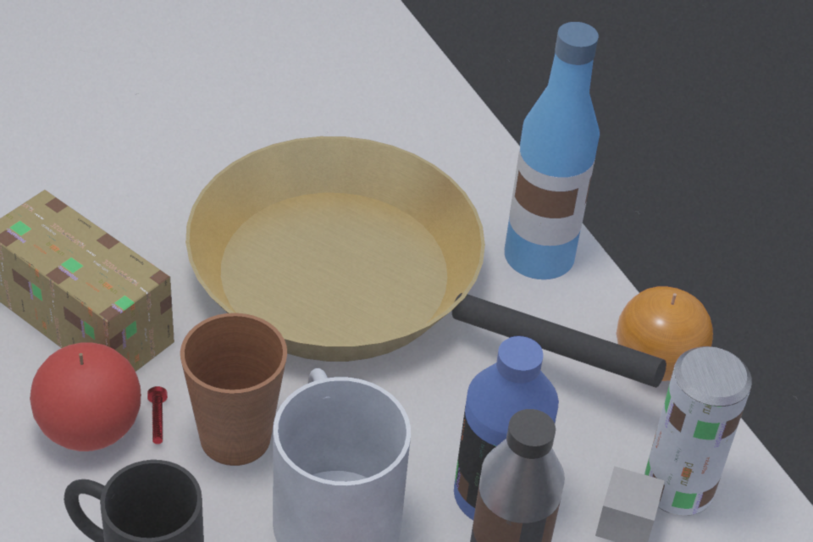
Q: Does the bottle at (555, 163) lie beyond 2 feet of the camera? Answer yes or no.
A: yes
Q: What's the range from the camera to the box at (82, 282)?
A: about 3.9 feet
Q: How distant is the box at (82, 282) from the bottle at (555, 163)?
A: about 1.2 feet
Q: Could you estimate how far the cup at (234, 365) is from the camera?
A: about 3.9 feet
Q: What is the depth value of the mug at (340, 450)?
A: about 3.8 feet
